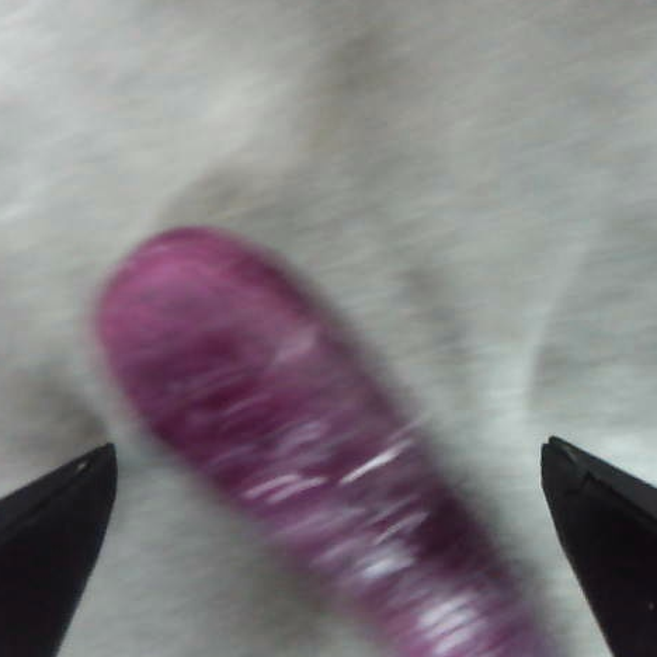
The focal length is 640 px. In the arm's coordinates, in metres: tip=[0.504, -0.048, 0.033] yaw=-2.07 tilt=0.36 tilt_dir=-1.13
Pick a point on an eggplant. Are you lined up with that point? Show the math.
Eggplant: pixel (306, 458)
Going straight down, the gripper lands at: (330, 461)
Gap right in the picture ≈ -0.009 m
Gap up in the picture ≈ 0.006 m
Picture right, in the arm's axes = (cos(yaw), sin(yaw)) = (cos(-2.07), sin(-2.07)) = (-0.479, -0.878)
Picture up, in the arm's axes = (-sin(yaw), cos(yaw)) = (0.878, -0.479)
Move = gap right · picture right + gap up · picture up = -0.009 · (-0.479, -0.878) + 0.006 · (0.878, -0.479) = (0.010, 0.005) m
New position = tip + move = (0.504, -0.048) + (0.010, 0.005) = (0.514, -0.043) m
Length of the move = √(0.010² + 0.005²) = 0.011 m
Lined up (within 0.02 m)? 0.011 < 0.02, so yes
